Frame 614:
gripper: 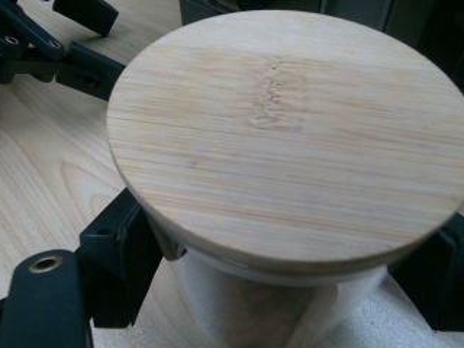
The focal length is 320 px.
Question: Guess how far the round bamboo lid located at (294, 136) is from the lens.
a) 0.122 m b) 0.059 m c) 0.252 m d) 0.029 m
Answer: b

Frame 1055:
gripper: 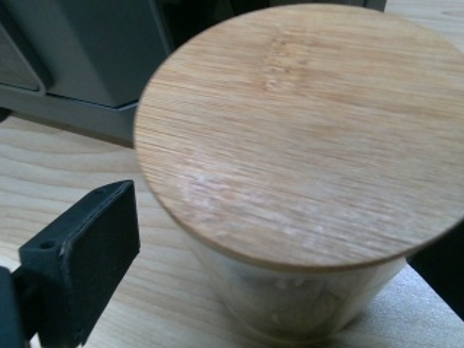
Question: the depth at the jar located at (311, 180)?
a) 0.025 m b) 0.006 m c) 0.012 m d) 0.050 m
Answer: d

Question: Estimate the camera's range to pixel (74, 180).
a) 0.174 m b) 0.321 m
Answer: a

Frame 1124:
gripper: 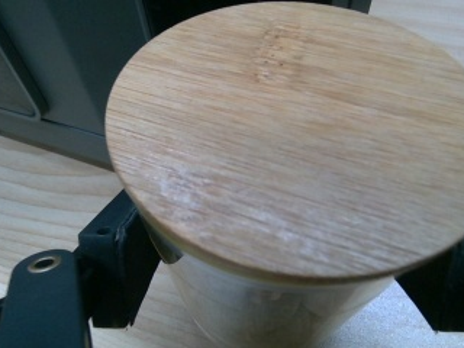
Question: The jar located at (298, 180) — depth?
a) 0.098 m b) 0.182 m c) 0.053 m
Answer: c

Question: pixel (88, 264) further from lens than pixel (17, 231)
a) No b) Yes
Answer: a

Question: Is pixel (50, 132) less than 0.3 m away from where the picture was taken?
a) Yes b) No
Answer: a

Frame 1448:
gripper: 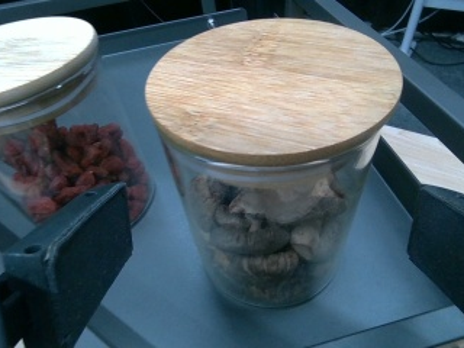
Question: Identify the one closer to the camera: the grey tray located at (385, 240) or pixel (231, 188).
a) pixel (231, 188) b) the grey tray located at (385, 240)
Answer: a

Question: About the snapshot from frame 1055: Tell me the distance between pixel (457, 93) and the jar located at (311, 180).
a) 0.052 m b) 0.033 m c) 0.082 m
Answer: b

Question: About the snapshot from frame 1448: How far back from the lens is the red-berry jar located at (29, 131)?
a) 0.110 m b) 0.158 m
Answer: a

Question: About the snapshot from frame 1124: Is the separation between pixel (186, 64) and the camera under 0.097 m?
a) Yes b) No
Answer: a

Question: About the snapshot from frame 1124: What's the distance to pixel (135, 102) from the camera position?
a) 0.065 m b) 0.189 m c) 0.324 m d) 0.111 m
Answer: a

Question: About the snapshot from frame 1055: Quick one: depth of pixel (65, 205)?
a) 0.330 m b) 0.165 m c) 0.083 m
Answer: b

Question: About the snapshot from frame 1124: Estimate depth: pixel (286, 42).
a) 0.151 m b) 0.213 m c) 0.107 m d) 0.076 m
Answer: d

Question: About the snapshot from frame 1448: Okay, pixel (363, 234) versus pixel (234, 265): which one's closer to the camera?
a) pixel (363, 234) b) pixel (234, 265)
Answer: b

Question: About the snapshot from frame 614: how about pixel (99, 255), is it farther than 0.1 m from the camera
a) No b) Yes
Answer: a

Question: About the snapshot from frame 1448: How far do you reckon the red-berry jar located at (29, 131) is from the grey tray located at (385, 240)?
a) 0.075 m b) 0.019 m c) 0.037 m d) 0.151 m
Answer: d

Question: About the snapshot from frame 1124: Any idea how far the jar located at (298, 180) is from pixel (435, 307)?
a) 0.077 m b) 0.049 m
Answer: b

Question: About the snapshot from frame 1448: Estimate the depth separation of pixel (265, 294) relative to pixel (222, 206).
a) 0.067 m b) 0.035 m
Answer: b

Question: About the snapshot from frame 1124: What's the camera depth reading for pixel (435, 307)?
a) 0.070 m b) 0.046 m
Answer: a

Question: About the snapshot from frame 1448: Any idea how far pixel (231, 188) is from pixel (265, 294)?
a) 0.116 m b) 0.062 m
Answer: b

